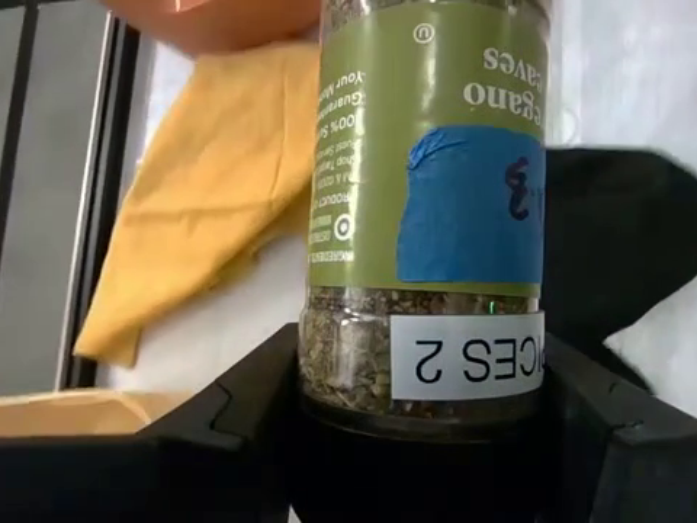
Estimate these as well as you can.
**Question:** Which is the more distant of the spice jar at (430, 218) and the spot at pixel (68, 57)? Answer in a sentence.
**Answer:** Of the spice jar at (430, 218) and the spot at pixel (68, 57), the one sitting further away is the spot at pixel (68, 57).

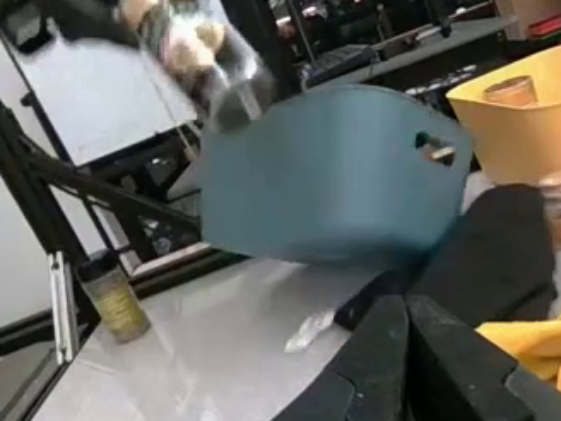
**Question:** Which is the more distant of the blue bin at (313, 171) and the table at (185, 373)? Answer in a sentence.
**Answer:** Of the blue bin at (313, 171) and the table at (185, 373), the one sitting further away is the table.

